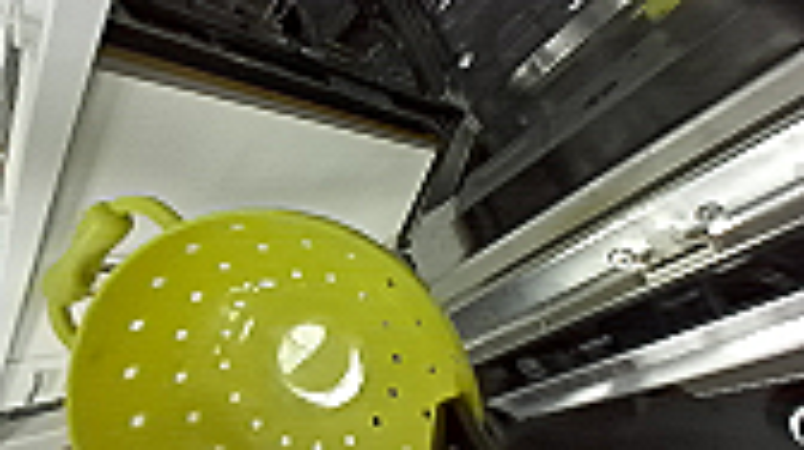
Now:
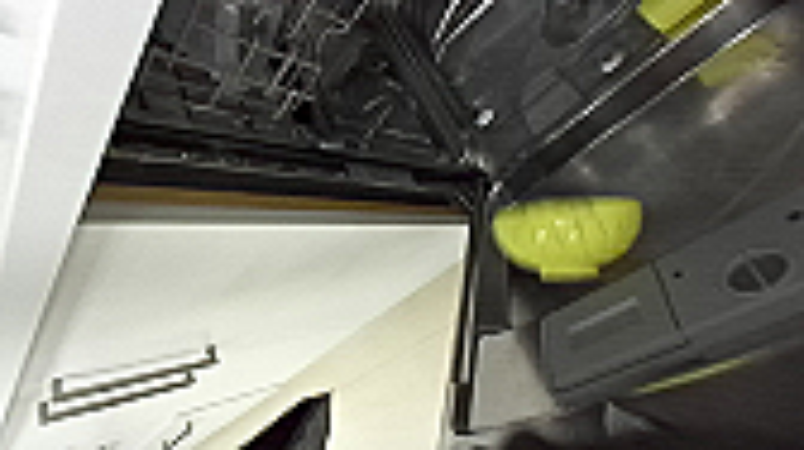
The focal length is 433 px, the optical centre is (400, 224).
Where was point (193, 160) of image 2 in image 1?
[191, 41]
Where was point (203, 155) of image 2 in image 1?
[201, 41]
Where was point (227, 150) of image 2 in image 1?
[221, 41]
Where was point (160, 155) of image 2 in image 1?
[160, 30]
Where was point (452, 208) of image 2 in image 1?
[429, 136]
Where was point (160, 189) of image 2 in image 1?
[163, 60]
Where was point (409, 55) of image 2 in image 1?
[400, 3]
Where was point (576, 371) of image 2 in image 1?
[479, 195]
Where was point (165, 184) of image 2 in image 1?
[167, 57]
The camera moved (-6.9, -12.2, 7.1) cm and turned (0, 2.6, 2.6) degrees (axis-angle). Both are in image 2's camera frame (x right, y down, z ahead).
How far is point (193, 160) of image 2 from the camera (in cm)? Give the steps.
Same point in image 1: (191, 41)
Lens distortion: small
With the camera's turn undone = (191, 41) rotated by (0, -2.6, -2.6) degrees = (158, 47)
Disparity in y = 47 - 160 = -113 px
Pixels from centre = 47 - 224 = -177 px
Depth = (focal length * move down - pixels from centre * move ahead) / disparity = (433 * (-12.2) - (-177) * 7.1) / (-113) = (-5282.6 - (-1256.7)) / (-113) = -4025.9 / (-113) = 35.6 cm
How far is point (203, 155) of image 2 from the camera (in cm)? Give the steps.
Same point in image 1: (201, 41)
Lens distortion: small
With the camera's turn undone = (201, 41) rotated by (0, -2.6, -2.6) degrees = (168, 47)
Disparity in y = 47 - 155 = -108 px
Pixels from centre = 47 - 224 = -177 px
Depth = (focal length * move down - pixels from centre * move ahead) / disparity = (433 * (-12.2) - (-177) * 7.1) / (-108) = (-5282.6 - (-1256.7)) / (-108) = -4025.9 / (-108) = 37.3 cm
